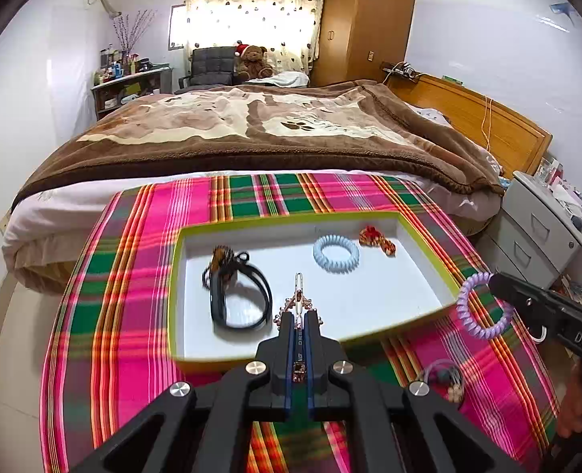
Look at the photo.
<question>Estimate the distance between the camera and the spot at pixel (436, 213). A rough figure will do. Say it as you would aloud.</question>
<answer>thirty-eight centimetres</answer>
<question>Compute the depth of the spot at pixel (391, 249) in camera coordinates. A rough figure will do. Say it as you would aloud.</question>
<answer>twenty-nine centimetres</answer>
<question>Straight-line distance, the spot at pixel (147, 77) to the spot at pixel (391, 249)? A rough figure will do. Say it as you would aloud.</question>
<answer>two hundred fifty-three centimetres</answer>
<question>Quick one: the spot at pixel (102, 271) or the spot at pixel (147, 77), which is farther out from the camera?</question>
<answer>the spot at pixel (147, 77)</answer>
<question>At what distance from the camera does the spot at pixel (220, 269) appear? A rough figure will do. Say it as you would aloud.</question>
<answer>twenty-two centimetres</answer>
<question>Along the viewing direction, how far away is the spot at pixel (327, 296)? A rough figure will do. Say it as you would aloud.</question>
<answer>twenty-three centimetres</answer>
